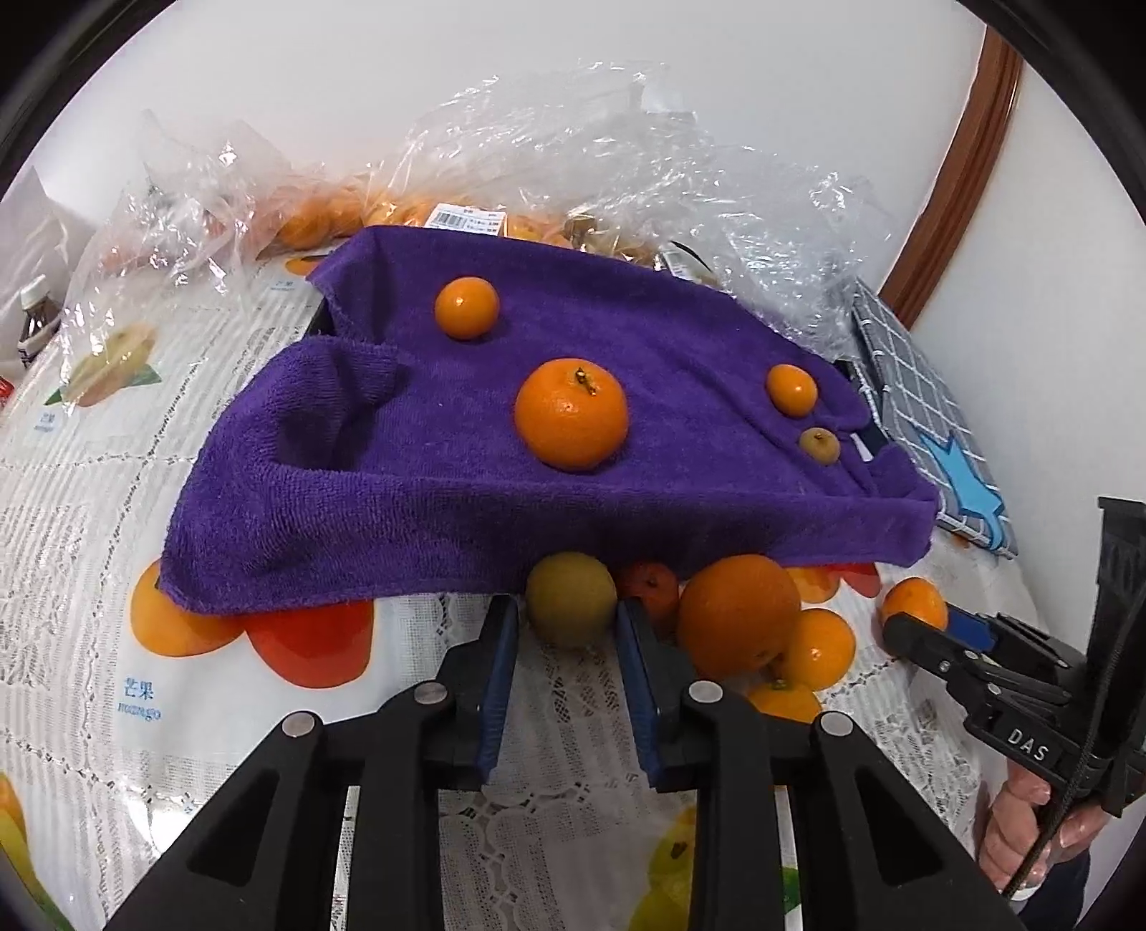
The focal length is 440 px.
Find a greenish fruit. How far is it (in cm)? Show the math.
Location: (571, 595)
Endpoints: (556, 554), (586, 645)
Size in the image = √((586 - 556)² + (645 - 554)²) = 96 px
Actual size ≈ 2.6 cm
Distance = focal length × actual size / size in the image = 440 × 2.6 / 96 = 11.9 cm
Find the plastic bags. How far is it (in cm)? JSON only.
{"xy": [609, 144], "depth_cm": 29.6}
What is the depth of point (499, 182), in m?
0.290
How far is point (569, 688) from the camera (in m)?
0.120
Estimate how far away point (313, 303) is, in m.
0.205
